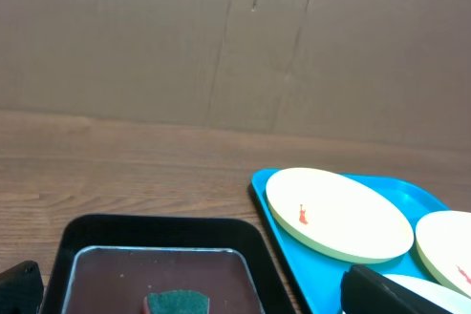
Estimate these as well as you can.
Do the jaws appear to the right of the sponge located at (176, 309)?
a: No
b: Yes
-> b
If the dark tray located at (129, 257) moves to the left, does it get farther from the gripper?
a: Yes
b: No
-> a
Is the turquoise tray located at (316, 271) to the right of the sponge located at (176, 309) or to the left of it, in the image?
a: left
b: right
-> b
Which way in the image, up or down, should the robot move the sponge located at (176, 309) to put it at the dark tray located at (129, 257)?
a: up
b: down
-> a
